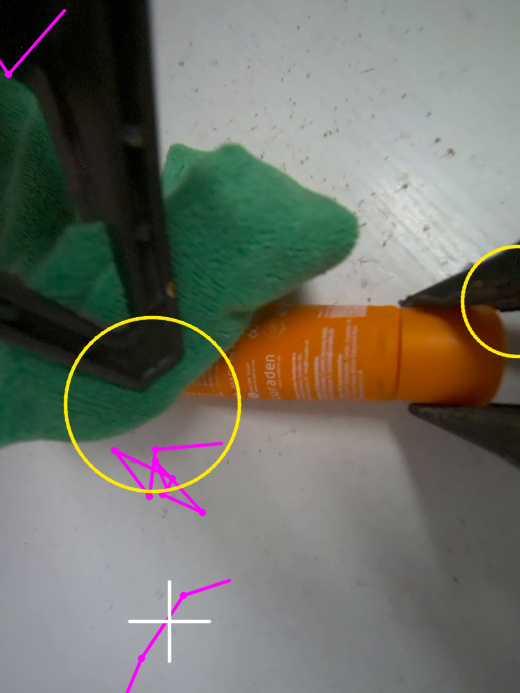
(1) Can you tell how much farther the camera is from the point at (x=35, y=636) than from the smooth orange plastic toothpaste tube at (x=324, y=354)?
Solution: About 3.6 cm
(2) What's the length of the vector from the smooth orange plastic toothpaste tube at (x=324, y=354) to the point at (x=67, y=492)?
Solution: About 12.6 cm
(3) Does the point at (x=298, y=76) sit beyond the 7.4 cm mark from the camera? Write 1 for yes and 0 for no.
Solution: 1
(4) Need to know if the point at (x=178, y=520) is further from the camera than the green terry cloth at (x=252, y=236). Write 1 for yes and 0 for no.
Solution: 1
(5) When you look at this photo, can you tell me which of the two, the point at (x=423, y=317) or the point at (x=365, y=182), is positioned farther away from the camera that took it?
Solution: The point at (x=365, y=182)
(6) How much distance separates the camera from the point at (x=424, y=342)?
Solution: About 8.2 cm
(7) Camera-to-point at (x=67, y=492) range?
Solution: About 12.8 cm
